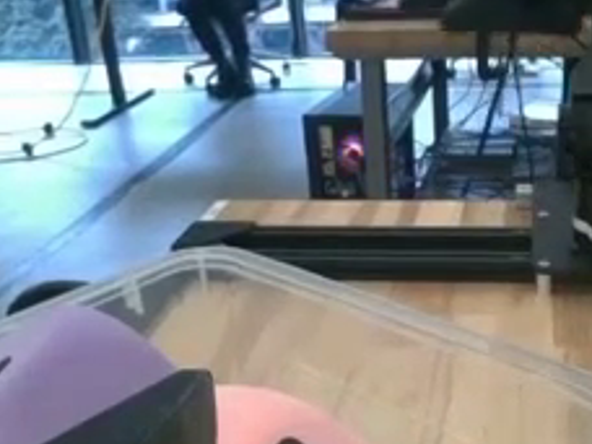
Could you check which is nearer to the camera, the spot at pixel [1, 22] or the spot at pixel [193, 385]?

The spot at pixel [193, 385]

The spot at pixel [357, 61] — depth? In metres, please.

1.96 metres

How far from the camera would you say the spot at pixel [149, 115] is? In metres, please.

4.60 metres

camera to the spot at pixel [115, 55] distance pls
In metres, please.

4.70 metres

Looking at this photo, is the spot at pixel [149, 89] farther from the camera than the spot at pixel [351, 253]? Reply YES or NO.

YES

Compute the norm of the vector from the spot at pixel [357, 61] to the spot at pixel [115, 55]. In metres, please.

2.99 metres

